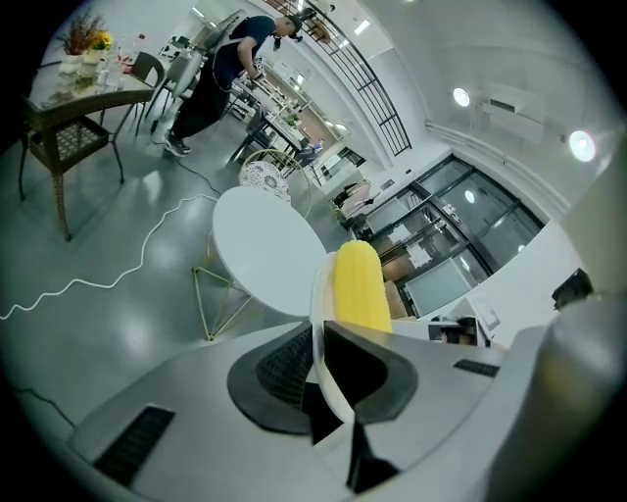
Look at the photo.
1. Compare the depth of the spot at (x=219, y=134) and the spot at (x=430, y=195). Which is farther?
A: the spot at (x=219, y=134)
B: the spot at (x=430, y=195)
B
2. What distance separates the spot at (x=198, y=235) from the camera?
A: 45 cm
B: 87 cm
B
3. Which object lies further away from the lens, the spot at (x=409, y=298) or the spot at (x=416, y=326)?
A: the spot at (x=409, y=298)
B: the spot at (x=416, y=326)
A
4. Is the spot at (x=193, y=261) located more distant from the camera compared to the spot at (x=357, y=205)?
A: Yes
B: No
B
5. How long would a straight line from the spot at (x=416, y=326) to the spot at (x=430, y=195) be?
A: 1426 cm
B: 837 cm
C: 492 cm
C
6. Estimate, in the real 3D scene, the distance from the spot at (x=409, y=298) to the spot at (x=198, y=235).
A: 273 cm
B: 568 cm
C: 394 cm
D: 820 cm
C
